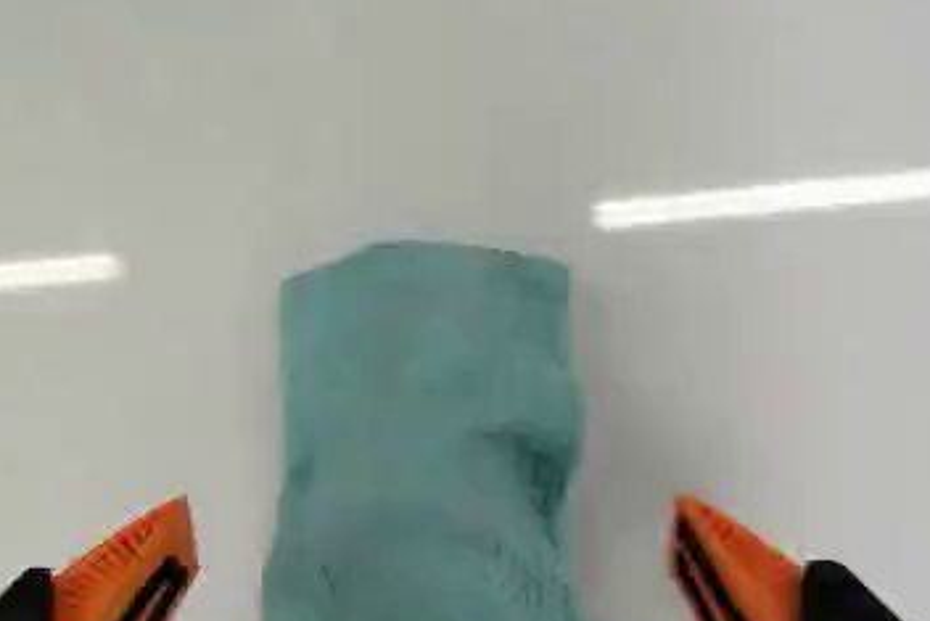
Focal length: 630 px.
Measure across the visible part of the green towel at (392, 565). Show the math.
Physical size ≈ 11.9 cm
Edges: (265, 578), (562, 550)
Size in the image = √((562 − 265)² + (578 − 550)²) = 298 px
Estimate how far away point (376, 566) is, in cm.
23.2
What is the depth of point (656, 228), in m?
0.307
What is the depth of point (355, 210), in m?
0.314
